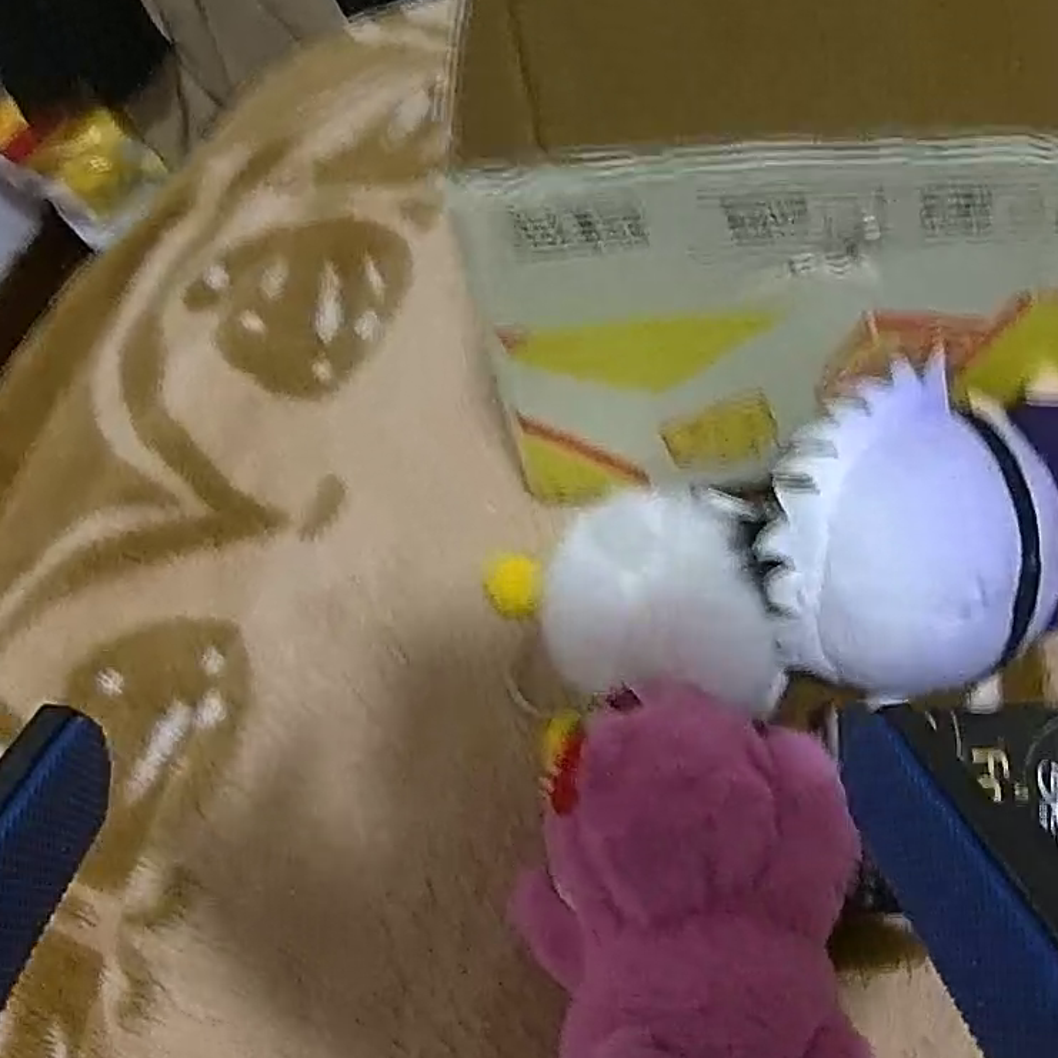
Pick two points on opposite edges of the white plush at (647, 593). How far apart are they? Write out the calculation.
Actual size ≈ 4.9 cm
Opposite edges: (541, 583), (765, 605)
Size in the image = √((765 − 541)² + (605 − 583)²) = 225 px
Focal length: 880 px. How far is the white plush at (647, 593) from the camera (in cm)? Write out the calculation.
Depth = focal length × actual size / size in the image = 880 × 4.9 / 225 = 19.2 cm
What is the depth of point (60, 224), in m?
1.150
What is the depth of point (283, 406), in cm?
31.1
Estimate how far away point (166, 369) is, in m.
0.341
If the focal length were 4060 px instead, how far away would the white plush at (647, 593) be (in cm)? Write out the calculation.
Depth = focal length × actual size / size in the image = 4060 × 4.9 / 225 = 88.4 cm
